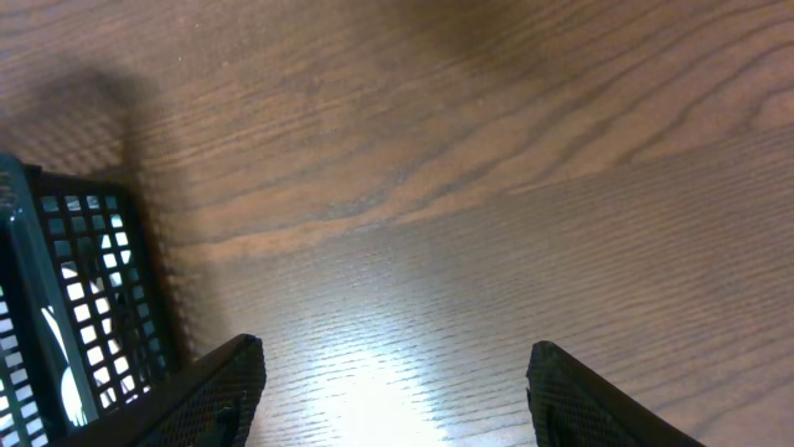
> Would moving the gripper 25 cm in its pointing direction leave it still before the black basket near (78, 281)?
nope
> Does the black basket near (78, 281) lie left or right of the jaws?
Left, as far as I can tell.
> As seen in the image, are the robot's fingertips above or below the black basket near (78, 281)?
The robot's fingertips appear below the black basket near (78, 281) in the image.
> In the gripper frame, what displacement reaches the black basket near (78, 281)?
You'd move 17.2 cm left, 4.8 cm down and 11.1 cm forward.
